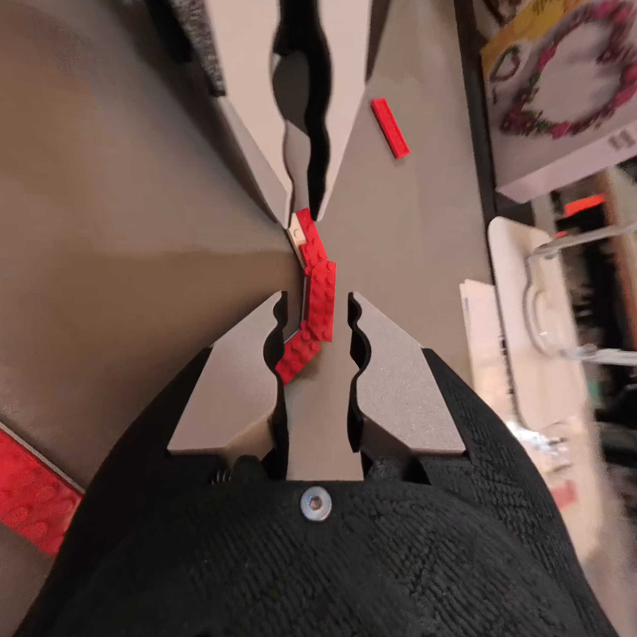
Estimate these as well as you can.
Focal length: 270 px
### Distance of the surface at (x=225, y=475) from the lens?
The surface at (x=225, y=475) sits about 6.5 cm away.

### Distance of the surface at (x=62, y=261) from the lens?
The surface at (x=62, y=261) sits about 10.8 cm away.

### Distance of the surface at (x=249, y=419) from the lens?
The surface at (x=249, y=419) sits about 7.0 cm away.

